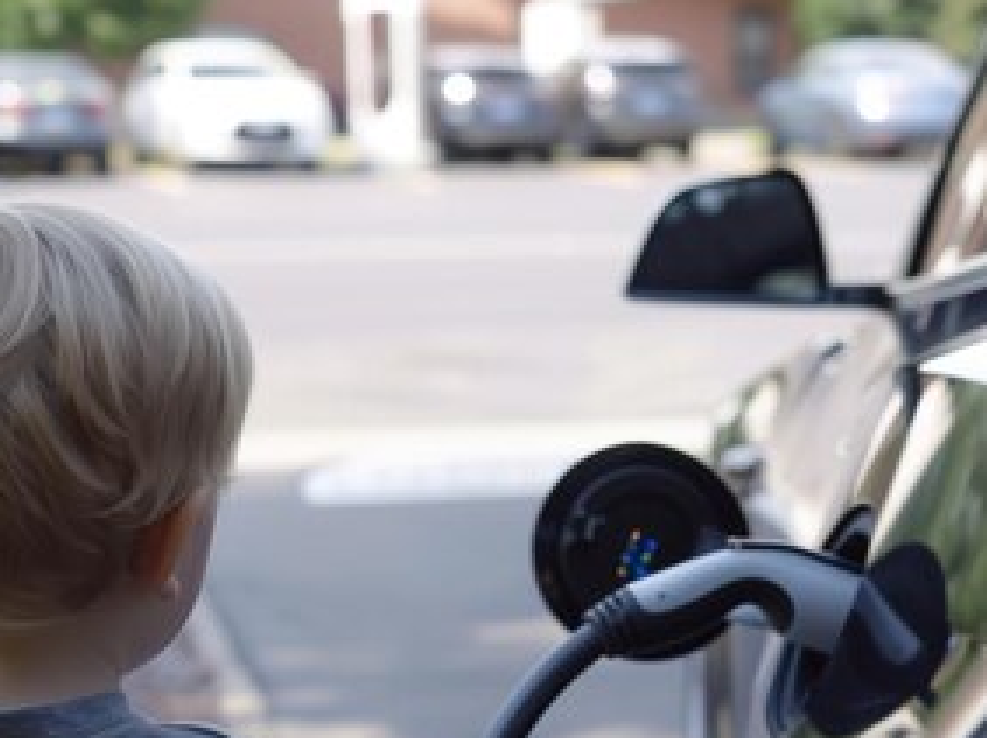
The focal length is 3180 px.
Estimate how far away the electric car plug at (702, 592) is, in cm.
275.2
